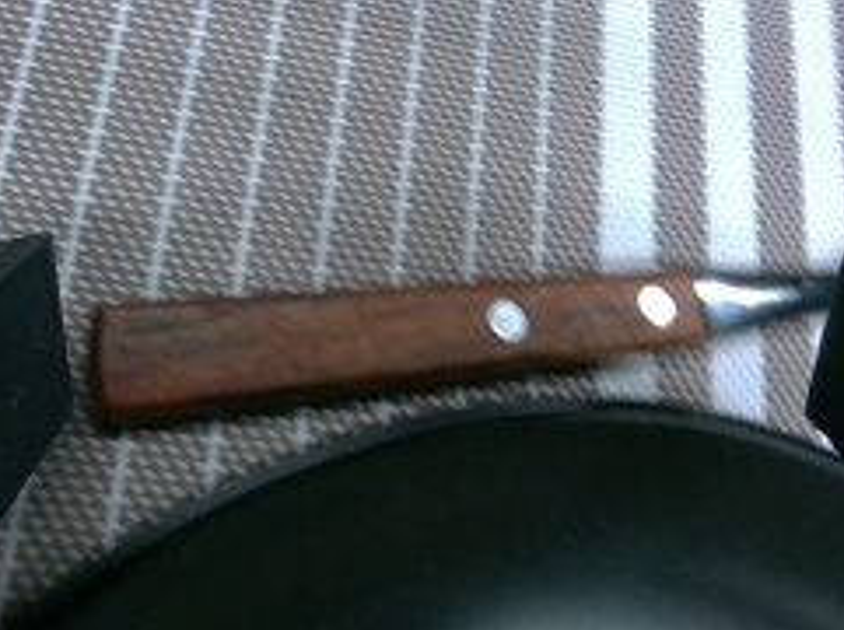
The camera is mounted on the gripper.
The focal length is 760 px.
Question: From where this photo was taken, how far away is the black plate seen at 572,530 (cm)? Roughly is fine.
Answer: Approximately 11 centimeters

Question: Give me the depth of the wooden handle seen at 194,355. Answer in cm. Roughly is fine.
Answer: Approximately 11 centimeters

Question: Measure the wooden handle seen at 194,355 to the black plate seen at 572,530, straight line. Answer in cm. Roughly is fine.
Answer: Approximately 6 centimeters

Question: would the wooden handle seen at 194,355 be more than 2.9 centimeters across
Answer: No

